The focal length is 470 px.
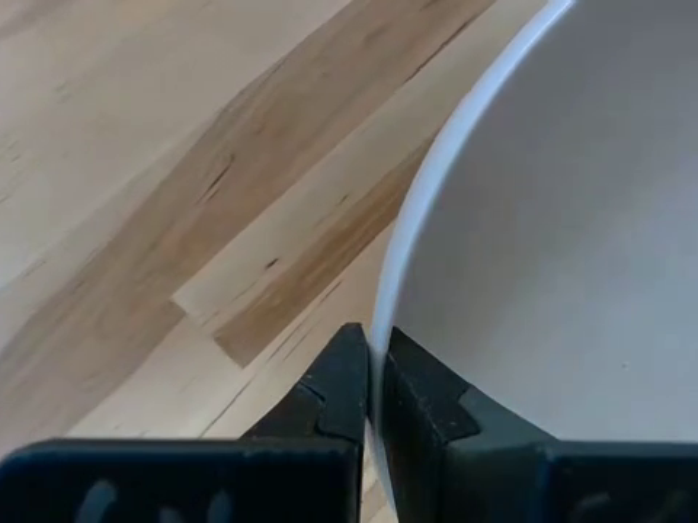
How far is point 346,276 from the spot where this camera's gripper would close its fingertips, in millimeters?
111

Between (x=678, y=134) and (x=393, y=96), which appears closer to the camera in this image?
(x=678, y=134)

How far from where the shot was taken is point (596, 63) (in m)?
0.110

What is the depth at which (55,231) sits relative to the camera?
17.4cm

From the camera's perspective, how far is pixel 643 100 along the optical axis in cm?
11.9

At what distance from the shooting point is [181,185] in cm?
19.1

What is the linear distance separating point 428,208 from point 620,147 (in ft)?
0.199

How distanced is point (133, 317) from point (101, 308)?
1.2 cm

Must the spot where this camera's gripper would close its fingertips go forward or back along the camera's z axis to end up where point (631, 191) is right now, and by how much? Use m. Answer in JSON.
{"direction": "forward", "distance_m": 0.019}

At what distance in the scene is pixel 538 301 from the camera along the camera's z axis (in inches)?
5.11

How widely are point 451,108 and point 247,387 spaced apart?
0.165 metres

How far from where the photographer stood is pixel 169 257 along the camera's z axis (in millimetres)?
190

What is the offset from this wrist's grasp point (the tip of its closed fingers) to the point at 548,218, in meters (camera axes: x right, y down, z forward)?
(0.045, -0.031, 0.013)

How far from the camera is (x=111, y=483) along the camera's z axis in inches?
1.33

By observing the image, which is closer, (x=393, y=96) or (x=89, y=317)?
(x=89, y=317)

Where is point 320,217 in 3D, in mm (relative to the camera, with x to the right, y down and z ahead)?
(-13, -20, 214)

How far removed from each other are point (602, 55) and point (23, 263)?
19.6 centimetres

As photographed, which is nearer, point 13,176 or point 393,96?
point 13,176

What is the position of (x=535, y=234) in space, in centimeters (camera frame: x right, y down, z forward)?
(4.8, -0.7, 12.3)

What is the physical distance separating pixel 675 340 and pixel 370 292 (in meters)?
0.119

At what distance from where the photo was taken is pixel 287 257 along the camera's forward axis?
0.208 meters

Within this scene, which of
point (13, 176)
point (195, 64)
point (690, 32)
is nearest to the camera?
point (690, 32)

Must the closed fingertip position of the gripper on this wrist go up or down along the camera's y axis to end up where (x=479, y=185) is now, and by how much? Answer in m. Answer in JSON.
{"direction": "up", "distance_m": 0.038}

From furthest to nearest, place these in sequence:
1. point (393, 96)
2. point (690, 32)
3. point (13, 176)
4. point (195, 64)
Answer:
point (393, 96)
point (195, 64)
point (13, 176)
point (690, 32)

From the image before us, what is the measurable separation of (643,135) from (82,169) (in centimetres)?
18.6

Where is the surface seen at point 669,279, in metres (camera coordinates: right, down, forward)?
(0.095, 0.005, 0.143)

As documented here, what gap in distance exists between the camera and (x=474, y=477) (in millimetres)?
52
